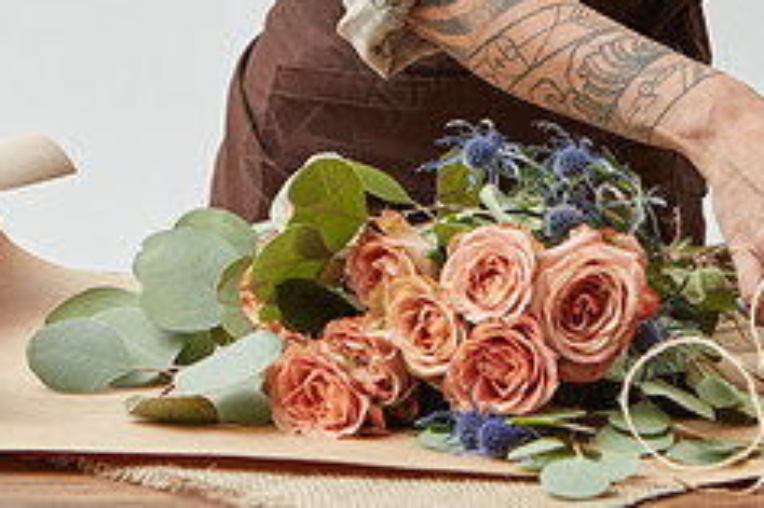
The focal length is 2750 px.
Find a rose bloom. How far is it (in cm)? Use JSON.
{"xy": [590, 299], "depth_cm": 142.8}
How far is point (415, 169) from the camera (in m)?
1.808
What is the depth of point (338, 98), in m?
1.860
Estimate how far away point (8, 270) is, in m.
1.720
